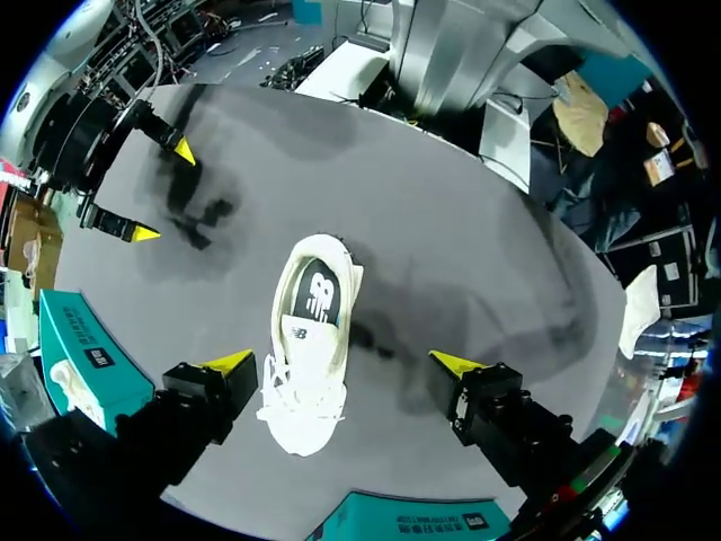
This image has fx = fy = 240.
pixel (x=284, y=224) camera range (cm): 32.8
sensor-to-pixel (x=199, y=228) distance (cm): 32.4
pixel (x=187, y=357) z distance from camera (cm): 29.8
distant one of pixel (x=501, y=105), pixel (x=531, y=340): pixel (x=501, y=105)
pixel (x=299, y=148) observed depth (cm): 34.3
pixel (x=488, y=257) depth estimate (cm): 33.0
